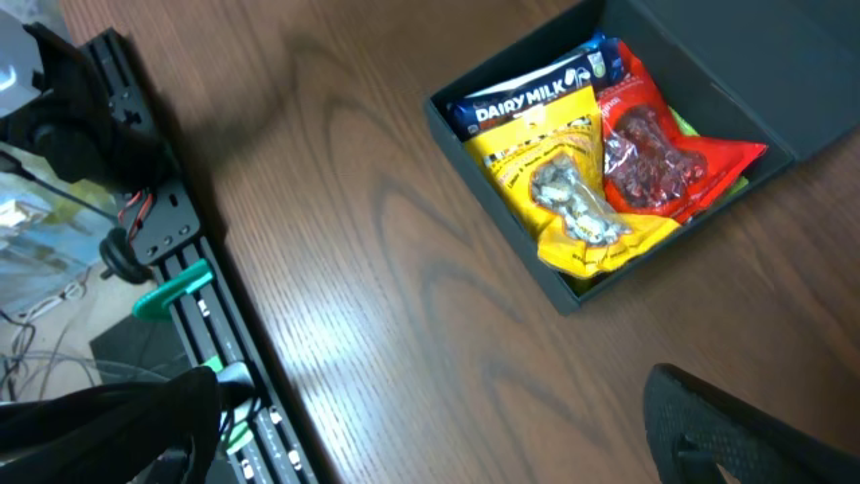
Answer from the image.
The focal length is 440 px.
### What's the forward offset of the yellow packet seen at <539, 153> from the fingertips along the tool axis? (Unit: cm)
24.6 centimetres.

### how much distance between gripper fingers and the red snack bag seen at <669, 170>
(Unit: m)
About 0.300 metres.

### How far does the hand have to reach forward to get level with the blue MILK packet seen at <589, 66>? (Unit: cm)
I'd say 29.9 centimetres.

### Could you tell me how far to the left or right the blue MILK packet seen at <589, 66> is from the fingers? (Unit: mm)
Close to 127 millimetres to the right.

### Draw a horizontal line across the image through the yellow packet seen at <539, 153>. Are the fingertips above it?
No.

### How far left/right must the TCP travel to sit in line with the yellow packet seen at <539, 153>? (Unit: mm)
Maybe 82 millimetres to the right.

